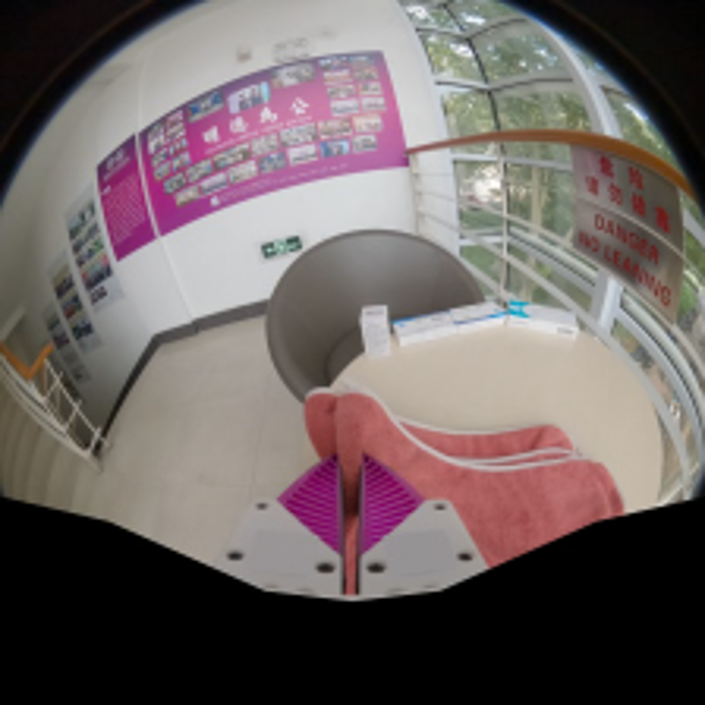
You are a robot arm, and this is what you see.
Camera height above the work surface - 30 cm
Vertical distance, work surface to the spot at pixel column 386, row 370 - 0 cm
